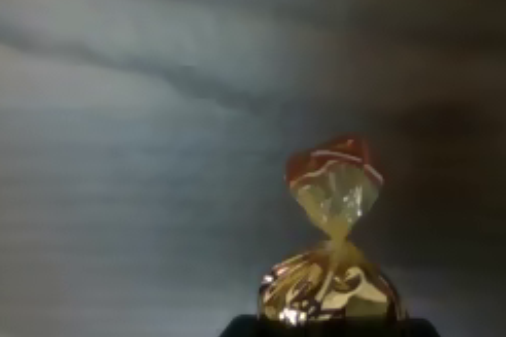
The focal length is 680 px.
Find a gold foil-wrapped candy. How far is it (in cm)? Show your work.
Position in the image: (332, 305)
Edges: (260, 307), (401, 305)
Size in pixels = sqrt((401 - 260)**2 + (307 - 305)**2) = 141 px
True size ~ 1.9 cm
Depth = focal length * true size / size in pixels = 680 * 1.9 / 141 = 9.2 cm
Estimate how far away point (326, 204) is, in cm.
9.9
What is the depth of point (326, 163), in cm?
10.0
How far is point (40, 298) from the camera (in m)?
0.152
